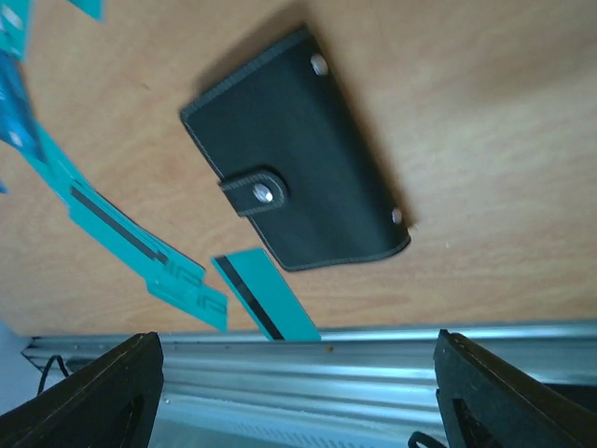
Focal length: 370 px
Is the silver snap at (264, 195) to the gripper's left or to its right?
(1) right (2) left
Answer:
2
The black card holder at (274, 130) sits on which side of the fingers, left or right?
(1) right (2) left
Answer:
2
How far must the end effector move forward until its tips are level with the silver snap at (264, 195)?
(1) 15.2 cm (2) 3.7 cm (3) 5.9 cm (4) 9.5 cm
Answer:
4
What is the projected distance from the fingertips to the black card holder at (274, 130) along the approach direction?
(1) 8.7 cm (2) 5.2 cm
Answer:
1
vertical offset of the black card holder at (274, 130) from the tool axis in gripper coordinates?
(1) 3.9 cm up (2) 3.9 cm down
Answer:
1
